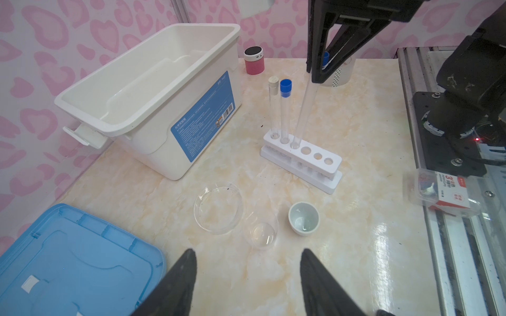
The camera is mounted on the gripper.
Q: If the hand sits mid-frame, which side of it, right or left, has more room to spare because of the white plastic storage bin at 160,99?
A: Right
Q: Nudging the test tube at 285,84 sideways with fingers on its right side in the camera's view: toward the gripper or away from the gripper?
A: Toward the gripper
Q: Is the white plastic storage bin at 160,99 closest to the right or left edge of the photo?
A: Left
